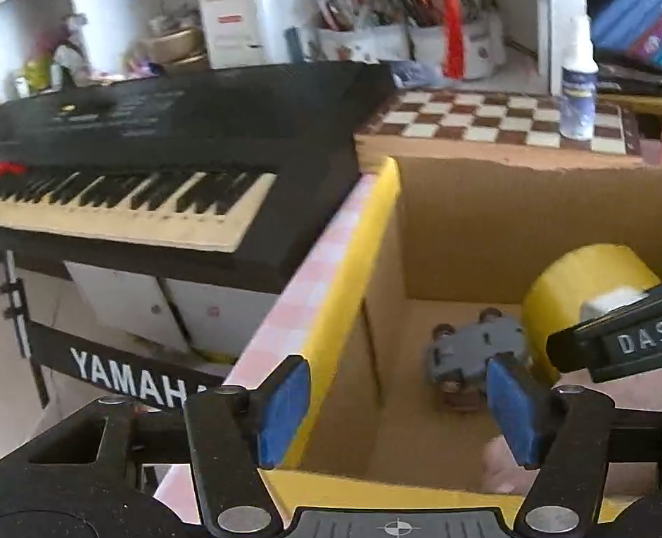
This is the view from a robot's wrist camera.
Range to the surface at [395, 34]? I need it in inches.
~27.8in
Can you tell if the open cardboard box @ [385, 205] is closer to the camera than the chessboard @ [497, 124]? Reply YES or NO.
YES
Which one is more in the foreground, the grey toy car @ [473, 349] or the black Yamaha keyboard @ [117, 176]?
the grey toy car
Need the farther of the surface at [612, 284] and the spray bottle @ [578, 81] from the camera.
the spray bottle @ [578, 81]
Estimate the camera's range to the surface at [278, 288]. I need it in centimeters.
~44.3cm
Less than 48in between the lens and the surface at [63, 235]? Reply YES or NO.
YES
